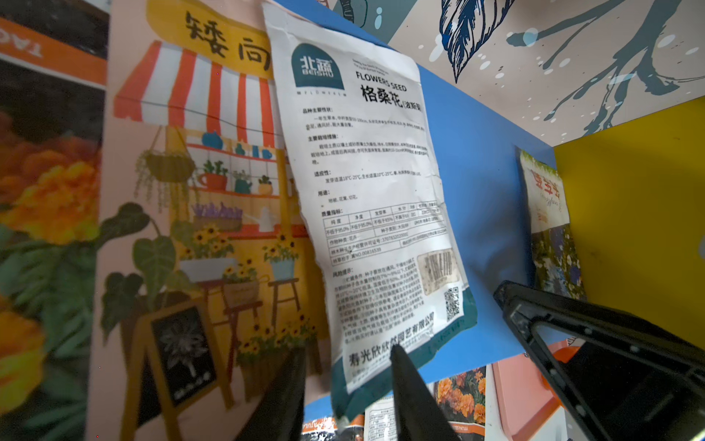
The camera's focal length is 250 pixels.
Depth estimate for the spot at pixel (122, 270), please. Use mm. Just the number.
74
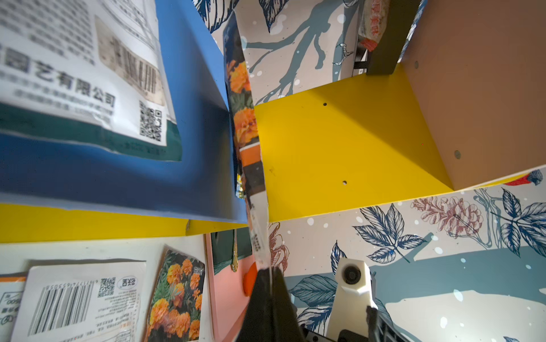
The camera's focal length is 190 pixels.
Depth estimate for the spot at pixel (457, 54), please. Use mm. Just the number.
205
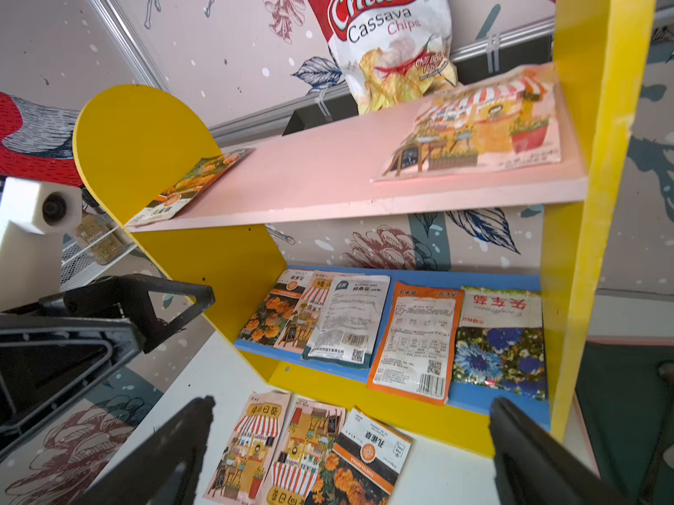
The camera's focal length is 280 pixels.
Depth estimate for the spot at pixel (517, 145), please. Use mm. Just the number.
169
